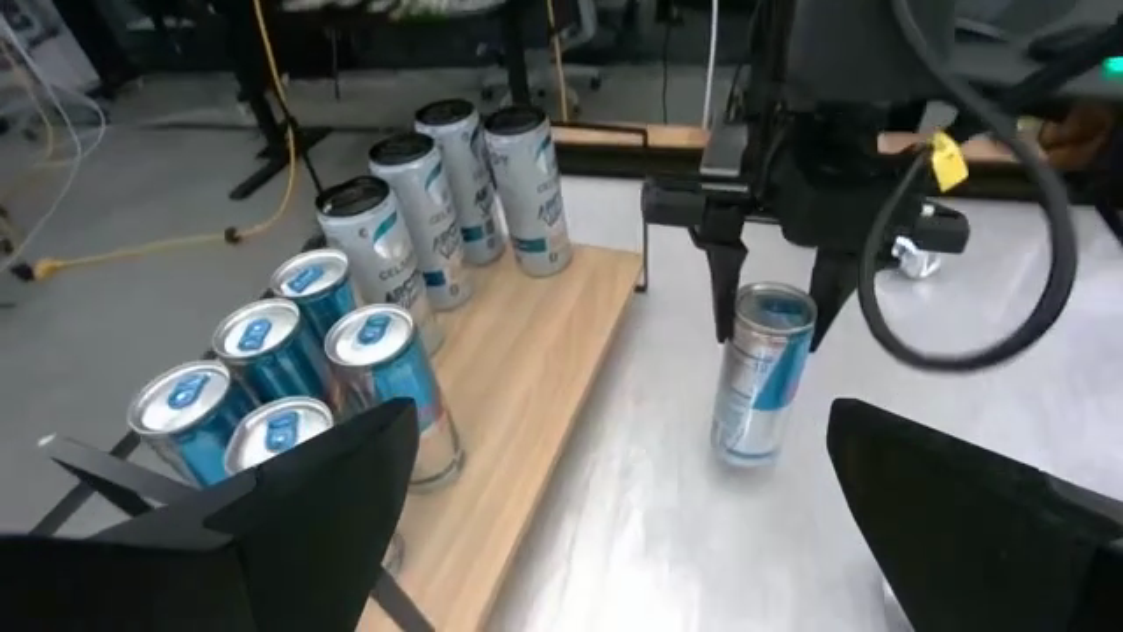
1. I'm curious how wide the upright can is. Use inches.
To fit around the upright can, the fingers should spread 1.9 inches.
